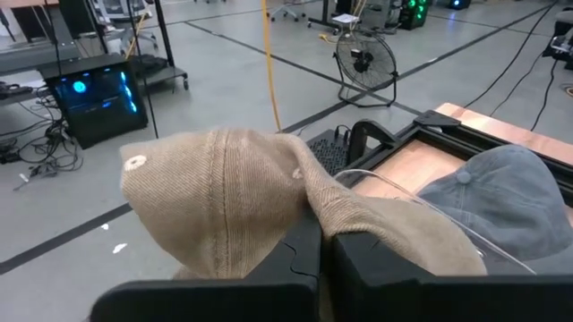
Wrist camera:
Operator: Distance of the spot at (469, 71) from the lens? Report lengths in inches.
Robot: 120.7 in.
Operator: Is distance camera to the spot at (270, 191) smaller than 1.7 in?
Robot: No.
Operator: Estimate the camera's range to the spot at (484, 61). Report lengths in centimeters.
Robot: 327.6 cm.
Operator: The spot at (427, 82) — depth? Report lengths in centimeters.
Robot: 282.4 cm.
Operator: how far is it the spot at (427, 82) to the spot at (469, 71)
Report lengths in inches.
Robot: 25.5 in.
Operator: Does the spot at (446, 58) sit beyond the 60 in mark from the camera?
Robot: Yes.
